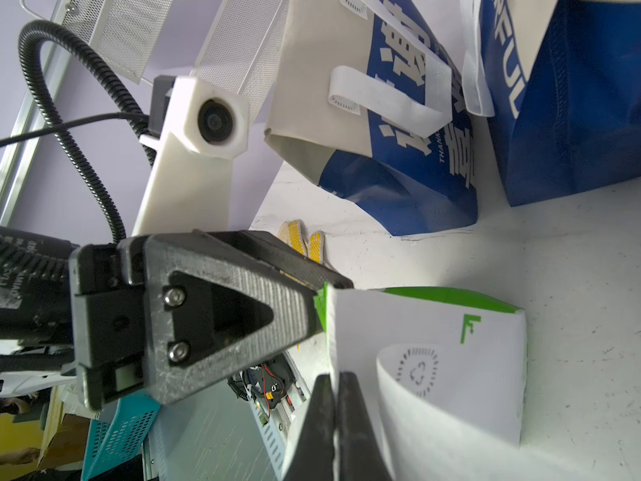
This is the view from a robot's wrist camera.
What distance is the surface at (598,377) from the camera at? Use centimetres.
22 centimetres
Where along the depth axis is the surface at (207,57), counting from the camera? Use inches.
20 inches
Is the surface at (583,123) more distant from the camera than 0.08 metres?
yes
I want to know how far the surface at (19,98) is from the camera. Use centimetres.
43 centimetres
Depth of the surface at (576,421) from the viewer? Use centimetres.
22 centimetres
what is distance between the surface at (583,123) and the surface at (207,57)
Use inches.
22 inches
